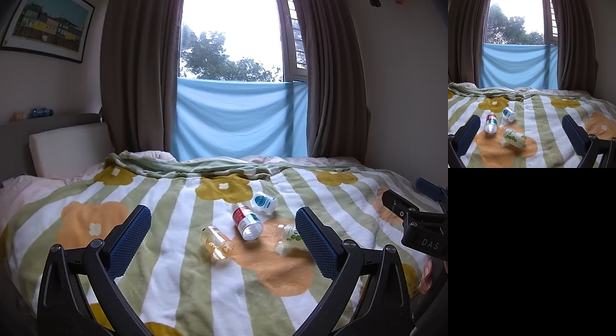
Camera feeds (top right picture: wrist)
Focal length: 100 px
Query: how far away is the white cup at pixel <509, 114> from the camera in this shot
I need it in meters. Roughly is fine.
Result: 0.53 meters or so.
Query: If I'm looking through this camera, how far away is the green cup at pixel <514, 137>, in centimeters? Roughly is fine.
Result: The depth is 33 centimeters.
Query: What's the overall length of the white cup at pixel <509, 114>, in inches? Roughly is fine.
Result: It comes to about 4 inches.
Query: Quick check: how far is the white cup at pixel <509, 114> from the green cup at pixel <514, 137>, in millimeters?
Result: About 207 millimeters apart.
